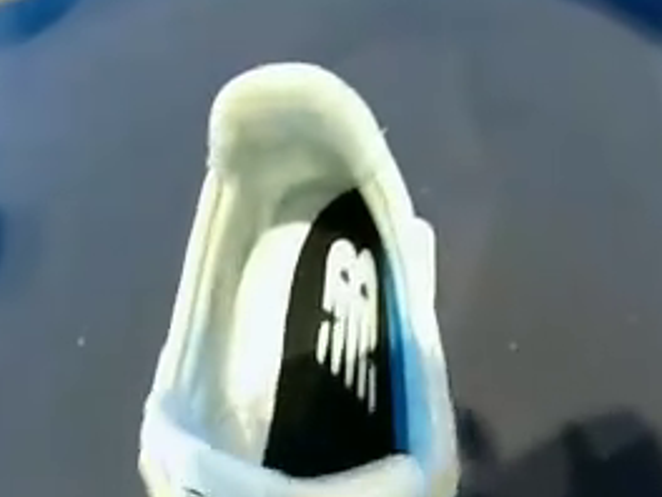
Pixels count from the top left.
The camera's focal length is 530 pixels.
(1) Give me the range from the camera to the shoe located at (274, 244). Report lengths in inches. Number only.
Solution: 7.2
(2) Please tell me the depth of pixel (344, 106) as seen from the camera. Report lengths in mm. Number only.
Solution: 142
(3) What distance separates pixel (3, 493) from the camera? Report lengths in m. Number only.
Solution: 0.221
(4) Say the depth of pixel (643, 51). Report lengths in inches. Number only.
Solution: 11.3
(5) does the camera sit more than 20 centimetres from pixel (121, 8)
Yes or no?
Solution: Yes
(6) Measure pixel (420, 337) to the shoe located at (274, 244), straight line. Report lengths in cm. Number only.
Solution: 6.5
